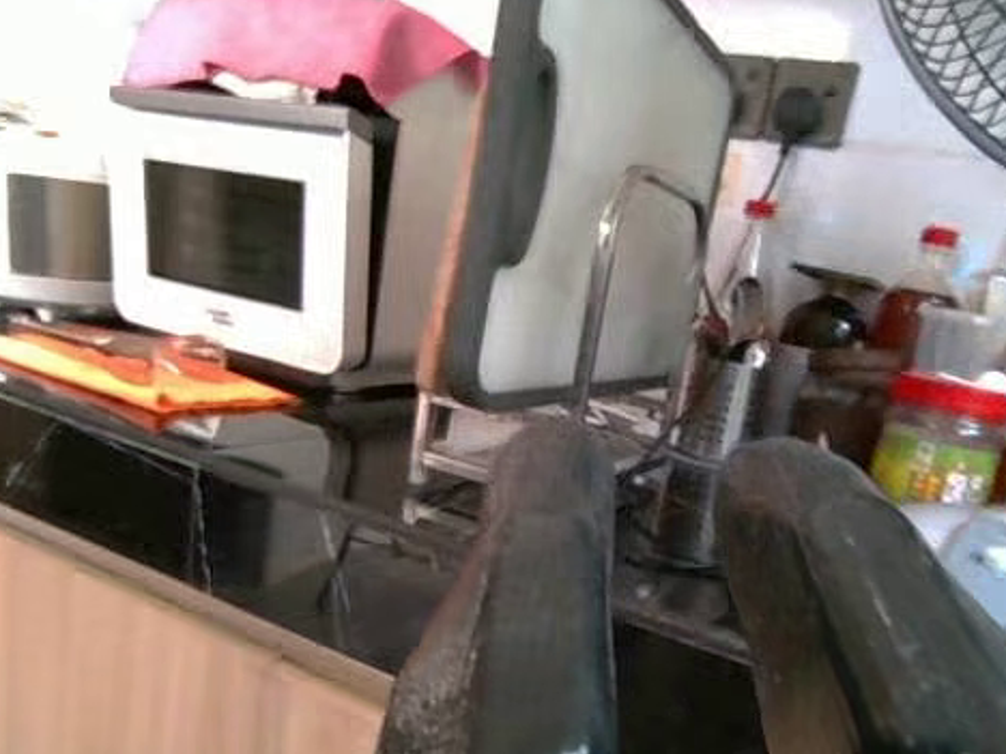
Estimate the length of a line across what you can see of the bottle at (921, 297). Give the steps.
True span ≈ 10.6 cm
Edge pixels: (890, 349), (958, 239)
Span in the image = √((958 - 890)² + (349 - 239)²) = 129 px
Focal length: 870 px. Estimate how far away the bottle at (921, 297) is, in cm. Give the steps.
Depth = focal length · true span / span in the image = 870 · 10.6 / 129 = 71.5 cm
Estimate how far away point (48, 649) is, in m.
0.686
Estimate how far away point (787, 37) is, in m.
0.852
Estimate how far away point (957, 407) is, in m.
0.623
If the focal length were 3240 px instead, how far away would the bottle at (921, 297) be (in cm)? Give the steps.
Depth = focal length · true span / span in the image = 3240 · 10.6 / 129 = 266.2 cm
